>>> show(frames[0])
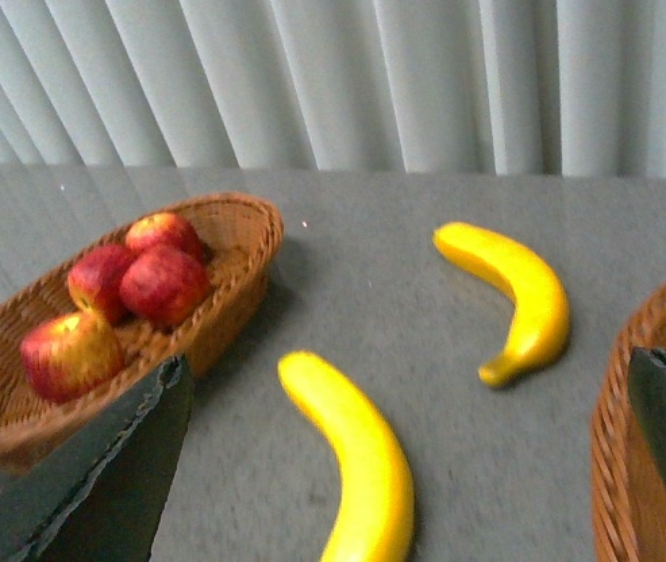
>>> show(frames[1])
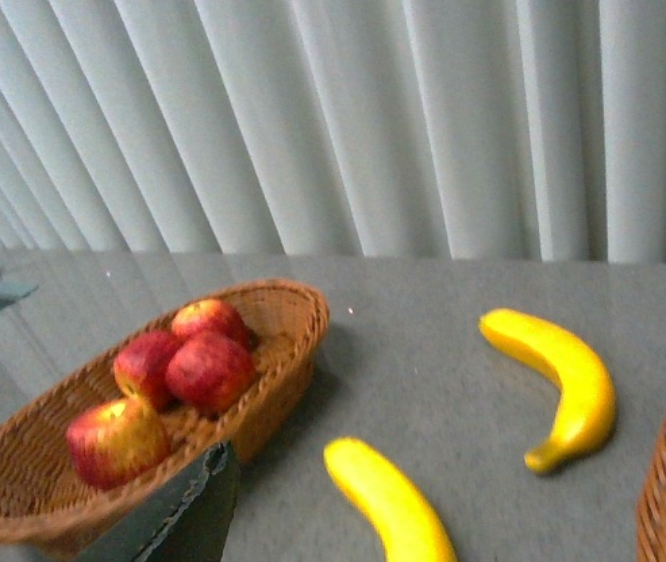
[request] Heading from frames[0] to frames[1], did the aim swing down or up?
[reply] Up
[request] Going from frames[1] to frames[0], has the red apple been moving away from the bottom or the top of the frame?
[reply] The bottom
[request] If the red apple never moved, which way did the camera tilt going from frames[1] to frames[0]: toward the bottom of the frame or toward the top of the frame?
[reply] Toward the bottom of the frame
